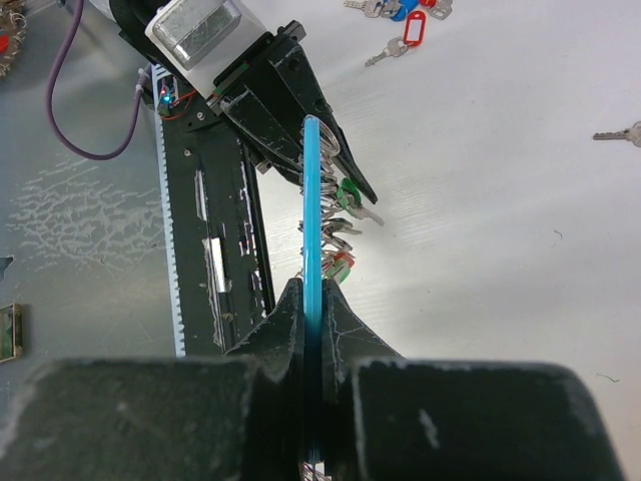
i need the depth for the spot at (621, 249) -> approximately 36.1 cm
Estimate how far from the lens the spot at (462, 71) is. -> approximately 43.9 cm
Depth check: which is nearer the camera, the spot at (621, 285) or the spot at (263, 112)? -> the spot at (263, 112)
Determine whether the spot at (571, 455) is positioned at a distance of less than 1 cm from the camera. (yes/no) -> no
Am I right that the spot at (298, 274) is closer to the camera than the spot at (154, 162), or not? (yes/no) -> yes
